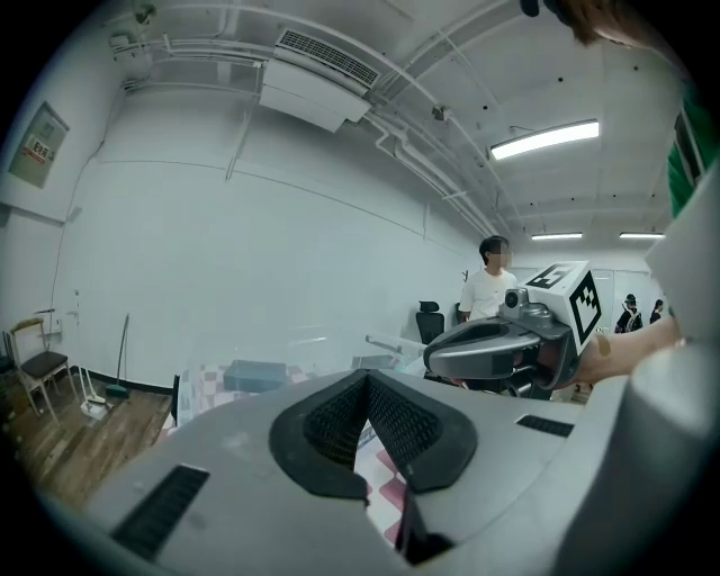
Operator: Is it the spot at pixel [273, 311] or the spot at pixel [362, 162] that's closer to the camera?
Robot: The spot at pixel [273, 311]
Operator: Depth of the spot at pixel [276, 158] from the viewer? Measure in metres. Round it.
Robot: Approximately 1.3 meters
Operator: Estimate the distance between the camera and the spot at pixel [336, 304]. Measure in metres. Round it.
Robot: Approximately 1.8 meters
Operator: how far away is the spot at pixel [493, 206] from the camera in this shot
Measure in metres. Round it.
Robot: Approximately 2.9 meters
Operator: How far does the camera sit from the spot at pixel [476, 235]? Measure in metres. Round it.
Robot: Approximately 3.7 meters
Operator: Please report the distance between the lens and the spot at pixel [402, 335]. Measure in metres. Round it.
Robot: Approximately 2.4 meters
